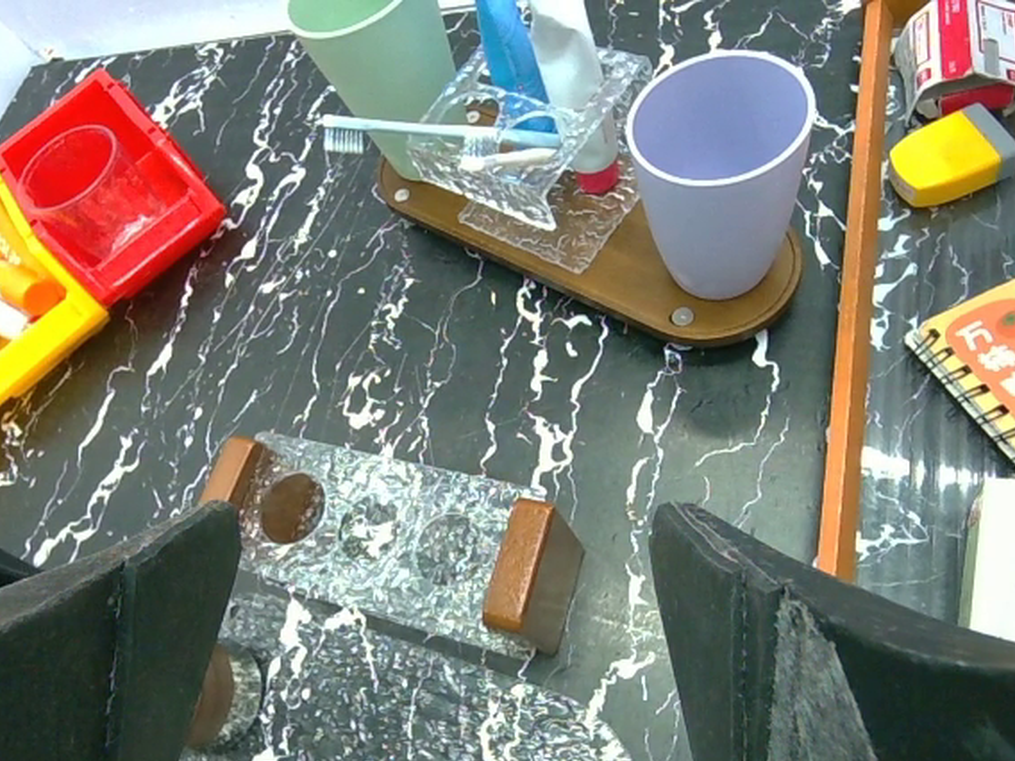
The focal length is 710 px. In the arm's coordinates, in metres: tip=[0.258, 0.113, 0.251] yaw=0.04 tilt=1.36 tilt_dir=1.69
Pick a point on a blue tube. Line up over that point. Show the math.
Blue tube: at (506, 43)
Spot straight below the gripper: (614, 670)
Error right in the image ≈ -0.006 m
Error up in the image ≈ 0.301 m
Image right, in the arm's axes = (cos(yaw), sin(yaw)) = (cos(0.04), sin(0.04)) = (0.999, 0.040)
Image up, in the arm's axes = (-sin(yaw), cos(yaw)) = (-0.040, 0.999)
Move = error right × image right + error up × image up = -0.006 × (0.999, 0.040) + 0.301 × (-0.040, 0.999) = (-0.018, 0.300) m
Goal = tip + move = (0.258, 0.113) + (-0.018, 0.300) = (0.240, 0.413) m
Length of the move = √((-0.018)² + 0.300²) = 0.301 m
Lined up already (within 0.02 m)? 0.301 ≥ 0.02, so no
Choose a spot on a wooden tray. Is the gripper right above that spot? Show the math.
Wooden tray: at (629, 284)
Spot straight below the gripper: (614, 670)
Error right in the image ≈ 0.034 m
Error up in the image ≈ 0.207 m
Image right, in the arm's axes = (cos(yaw), sin(yaw)) = (cos(0.04), sin(0.04)) = (0.999, 0.040)
Image up, in the arm's axes = (-sin(yaw), cos(yaw)) = (-0.040, 0.999)
Move = error right × image right + error up × image up = 0.034 × (0.999, 0.040) + 0.207 × (-0.040, 0.999) = (0.026, 0.208) m
Goal = tip + move = (0.258, 0.113) + (0.026, 0.208) = (0.284, 0.321) m
Length of the move = √(0.026² + 0.208²) = 0.210 m
Lined up (within 0.02 m)? 0.210 ≥ 0.02, so no
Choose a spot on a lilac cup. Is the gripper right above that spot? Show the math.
Lilac cup: at (721, 125)
Spot straight below the gripper: (614, 670)
Error right in the image ≈ 0.091 m
Error up in the image ≈ 0.231 m
Image right, in the arm's axes = (cos(yaw), sin(yaw)) = (cos(0.04), sin(0.04)) = (0.999, 0.040)
Image up, in the arm's axes = (-sin(yaw), cos(yaw)) = (-0.040, 0.999)
Move = error right × image right + error up × image up = 0.091 × (0.999, 0.040) + 0.231 × (-0.040, 0.999) = (0.082, 0.234) m
Goal = tip + move = (0.258, 0.113) + (0.082, 0.234) = (0.340, 0.347) m
Length of the move = √(0.082² + 0.234²) = 0.248 m
Lined up (within 0.02 m)? 0.248 ≥ 0.02, so no
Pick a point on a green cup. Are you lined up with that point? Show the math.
Green cup: at (383, 52)
Spot straight below the gripper: (614, 670)
Error right in the image ≈ -0.075 m
Error up in the image ≈ 0.312 m
Image right, in the arm's axes = (cos(yaw), sin(yaw)) = (cos(0.04), sin(0.04)) = (0.999, 0.040)
Image up, in the arm's axes = (-sin(yaw), cos(yaw)) = (-0.040, 0.999)
Move = error right × image right + error up × image up = -0.075 × (0.999, 0.040) + 0.312 × (-0.040, 0.999) = (-0.087, 0.309) m
Goal = tip + move = (0.258, 0.113) + (-0.087, 0.309) = (0.171, 0.422) m
Length of the move = √((-0.087)² + 0.309²) = 0.321 m
Lined up (within 0.02 m)? 0.321 ≥ 0.02, so no
